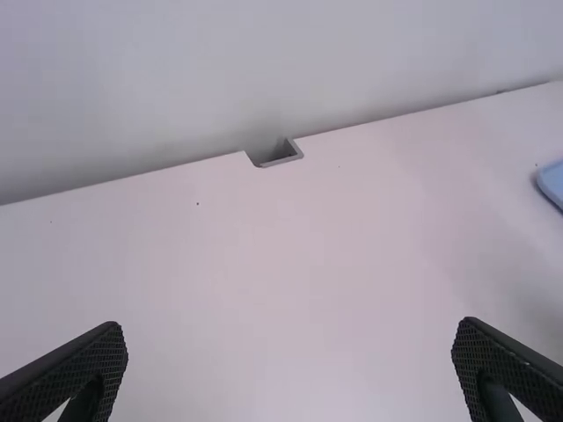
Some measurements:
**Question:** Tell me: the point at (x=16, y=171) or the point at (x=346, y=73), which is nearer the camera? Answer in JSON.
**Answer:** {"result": "point at (x=16, y=171)"}

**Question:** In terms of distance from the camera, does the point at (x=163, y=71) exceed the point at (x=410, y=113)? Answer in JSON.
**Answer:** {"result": false}

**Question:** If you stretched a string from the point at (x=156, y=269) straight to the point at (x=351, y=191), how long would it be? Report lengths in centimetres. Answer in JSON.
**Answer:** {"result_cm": 22.7}

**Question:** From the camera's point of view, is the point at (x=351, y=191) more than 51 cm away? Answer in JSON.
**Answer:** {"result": false}

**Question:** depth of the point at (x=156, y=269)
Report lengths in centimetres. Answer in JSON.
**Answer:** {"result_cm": 28.3}

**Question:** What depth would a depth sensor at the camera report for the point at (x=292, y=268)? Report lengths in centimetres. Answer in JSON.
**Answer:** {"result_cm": 31.8}

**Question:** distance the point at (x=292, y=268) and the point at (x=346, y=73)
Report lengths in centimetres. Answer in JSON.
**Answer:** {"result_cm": 26.2}

